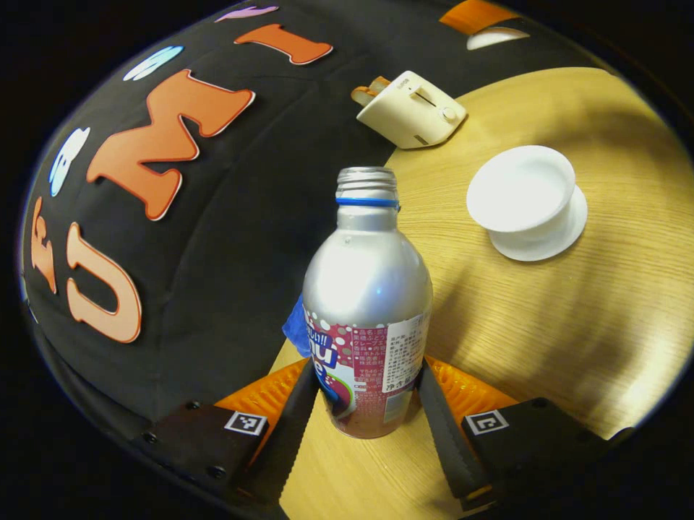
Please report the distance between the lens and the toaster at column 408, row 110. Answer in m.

about 0.297 m

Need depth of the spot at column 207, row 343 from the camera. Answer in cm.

about 44.0 cm

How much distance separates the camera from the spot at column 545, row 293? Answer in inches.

about 4.3 in

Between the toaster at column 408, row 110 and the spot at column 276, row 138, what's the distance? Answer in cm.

about 28.1 cm

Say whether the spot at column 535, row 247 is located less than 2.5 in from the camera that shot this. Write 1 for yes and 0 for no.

0

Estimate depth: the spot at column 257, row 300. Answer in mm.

about 476 mm

